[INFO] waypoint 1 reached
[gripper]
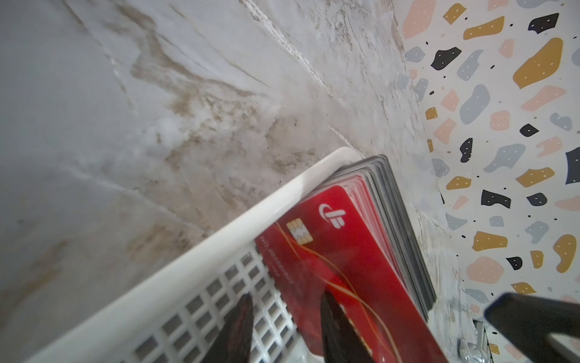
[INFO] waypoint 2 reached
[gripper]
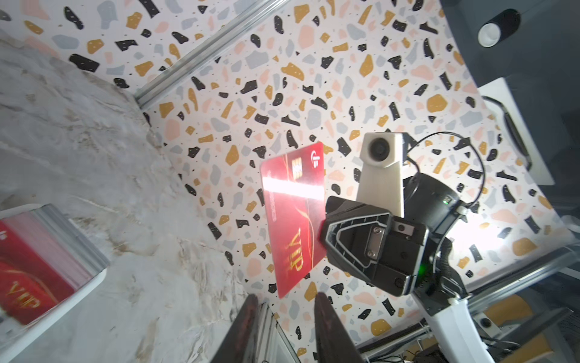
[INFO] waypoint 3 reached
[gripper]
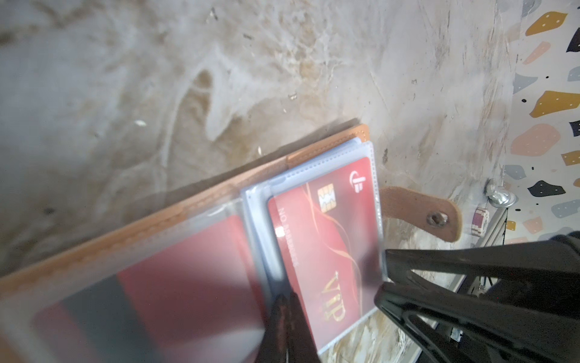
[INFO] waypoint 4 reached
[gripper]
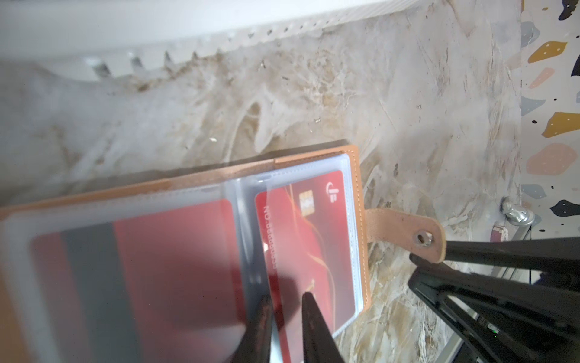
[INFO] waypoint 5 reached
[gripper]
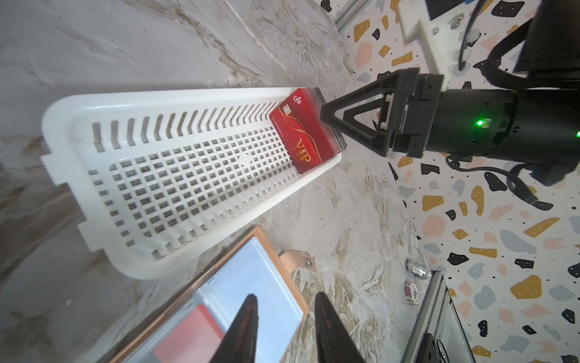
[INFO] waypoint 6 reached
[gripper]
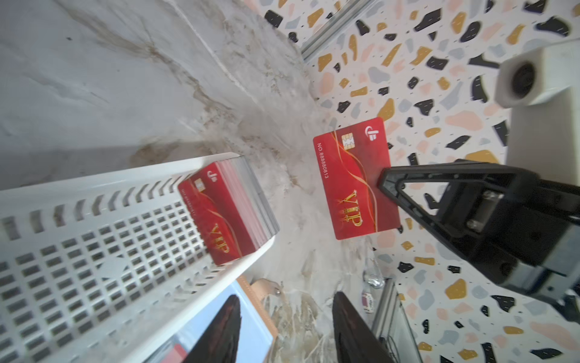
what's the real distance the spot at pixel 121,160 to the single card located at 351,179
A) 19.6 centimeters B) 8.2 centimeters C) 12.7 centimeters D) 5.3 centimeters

A)

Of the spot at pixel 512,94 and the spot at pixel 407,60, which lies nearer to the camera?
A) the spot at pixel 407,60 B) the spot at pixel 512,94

B)

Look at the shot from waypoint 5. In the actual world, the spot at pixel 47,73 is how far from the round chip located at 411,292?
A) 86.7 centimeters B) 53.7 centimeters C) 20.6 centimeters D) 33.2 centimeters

B)

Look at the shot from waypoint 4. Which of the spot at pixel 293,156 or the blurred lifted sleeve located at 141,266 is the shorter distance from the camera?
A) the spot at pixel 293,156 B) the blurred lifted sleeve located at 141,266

B)

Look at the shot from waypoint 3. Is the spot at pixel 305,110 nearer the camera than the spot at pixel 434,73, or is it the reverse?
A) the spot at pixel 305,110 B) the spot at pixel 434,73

A)

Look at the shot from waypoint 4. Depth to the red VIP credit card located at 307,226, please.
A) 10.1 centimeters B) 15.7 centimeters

A)

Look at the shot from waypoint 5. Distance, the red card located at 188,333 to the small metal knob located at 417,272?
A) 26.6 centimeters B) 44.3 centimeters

B)

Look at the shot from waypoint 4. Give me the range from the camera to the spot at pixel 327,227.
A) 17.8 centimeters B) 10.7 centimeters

B)

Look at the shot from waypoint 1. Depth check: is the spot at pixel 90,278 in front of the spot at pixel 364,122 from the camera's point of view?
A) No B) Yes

B)

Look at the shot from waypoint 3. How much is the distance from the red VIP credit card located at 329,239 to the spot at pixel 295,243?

1.8 centimeters

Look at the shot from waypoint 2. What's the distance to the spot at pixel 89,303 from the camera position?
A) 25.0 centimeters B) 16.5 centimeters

A)

